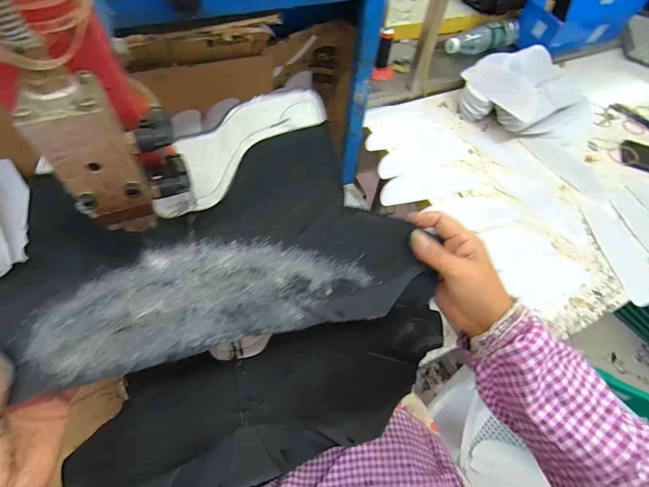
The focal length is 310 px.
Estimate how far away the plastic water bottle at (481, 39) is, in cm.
87.4
